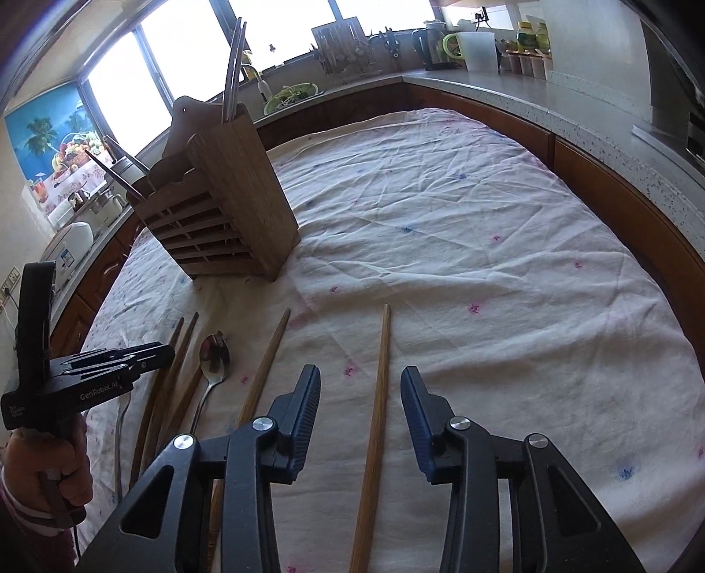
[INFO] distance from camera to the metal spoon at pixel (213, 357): 170mm
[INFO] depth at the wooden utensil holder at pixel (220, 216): 180mm
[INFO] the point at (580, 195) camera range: 242mm
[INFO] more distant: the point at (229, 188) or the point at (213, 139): the point at (229, 188)
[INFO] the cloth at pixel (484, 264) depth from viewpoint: 169mm
